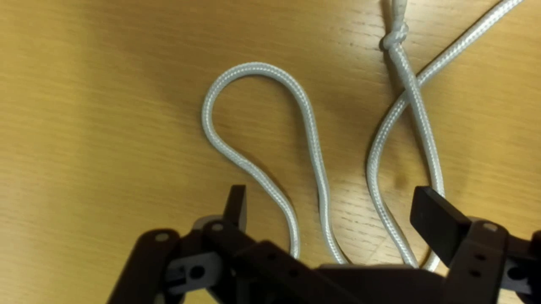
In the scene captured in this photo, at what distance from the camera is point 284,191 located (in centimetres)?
19.0

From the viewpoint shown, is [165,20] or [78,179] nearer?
[165,20]

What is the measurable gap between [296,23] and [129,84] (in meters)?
0.104

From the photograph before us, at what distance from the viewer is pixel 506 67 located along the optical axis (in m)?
0.157

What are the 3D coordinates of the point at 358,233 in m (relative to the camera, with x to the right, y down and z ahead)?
(0.053, 0.049, 0.190)

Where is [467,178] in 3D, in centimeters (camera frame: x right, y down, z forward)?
(10.9, 1.4, 17.3)

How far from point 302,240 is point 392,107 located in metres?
0.097

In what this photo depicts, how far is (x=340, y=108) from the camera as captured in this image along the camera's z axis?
173mm

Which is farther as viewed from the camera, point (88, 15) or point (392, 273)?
point (88, 15)

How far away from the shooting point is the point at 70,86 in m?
0.190

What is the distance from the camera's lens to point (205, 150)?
0.189m

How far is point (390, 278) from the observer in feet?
0.298

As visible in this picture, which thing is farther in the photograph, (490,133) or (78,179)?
(78,179)

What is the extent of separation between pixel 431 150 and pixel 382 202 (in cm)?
3.9

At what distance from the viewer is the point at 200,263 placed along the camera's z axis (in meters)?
0.111

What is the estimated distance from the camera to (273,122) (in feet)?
0.590

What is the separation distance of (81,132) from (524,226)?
0.271 m
